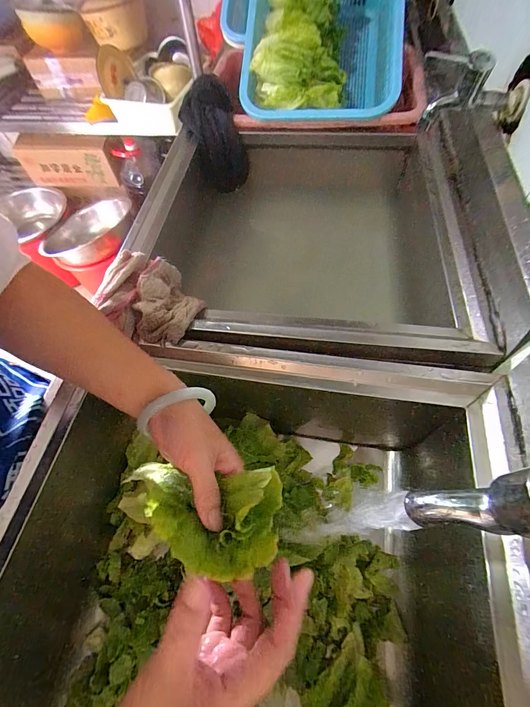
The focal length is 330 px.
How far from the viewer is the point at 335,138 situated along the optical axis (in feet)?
2.154

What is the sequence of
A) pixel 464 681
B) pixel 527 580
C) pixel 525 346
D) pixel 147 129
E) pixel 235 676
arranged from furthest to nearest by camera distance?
pixel 147 129
pixel 464 681
pixel 525 346
pixel 527 580
pixel 235 676

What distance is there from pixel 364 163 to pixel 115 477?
756 mm

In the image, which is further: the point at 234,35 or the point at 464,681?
the point at 234,35

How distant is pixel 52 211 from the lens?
143.0 cm

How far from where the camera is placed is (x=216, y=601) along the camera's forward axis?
10.41 inches

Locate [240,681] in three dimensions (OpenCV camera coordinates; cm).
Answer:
(-1.5, 19.8, 20.1)

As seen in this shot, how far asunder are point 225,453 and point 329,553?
0.263 metres

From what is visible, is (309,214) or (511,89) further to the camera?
(309,214)

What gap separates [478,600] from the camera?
15.64 inches

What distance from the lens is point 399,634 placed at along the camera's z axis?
0.411 meters

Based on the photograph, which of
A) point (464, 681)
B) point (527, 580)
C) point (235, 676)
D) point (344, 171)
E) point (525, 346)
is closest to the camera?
point (235, 676)

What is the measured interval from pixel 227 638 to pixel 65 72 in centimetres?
165.4

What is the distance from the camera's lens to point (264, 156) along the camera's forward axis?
71.1 cm

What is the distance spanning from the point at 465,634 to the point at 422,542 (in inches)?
3.81

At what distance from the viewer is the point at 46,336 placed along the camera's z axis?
312mm

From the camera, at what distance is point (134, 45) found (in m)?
1.120

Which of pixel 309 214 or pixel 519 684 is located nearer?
pixel 519 684

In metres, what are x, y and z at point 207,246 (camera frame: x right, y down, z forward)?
(-0.178, -0.335, 1.027)

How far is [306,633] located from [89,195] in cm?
166.9

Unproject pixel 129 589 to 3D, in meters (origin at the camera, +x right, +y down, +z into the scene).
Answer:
(-0.179, 0.311, 0.438)

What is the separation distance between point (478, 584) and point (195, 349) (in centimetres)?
44.7

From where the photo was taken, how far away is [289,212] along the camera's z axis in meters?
0.837
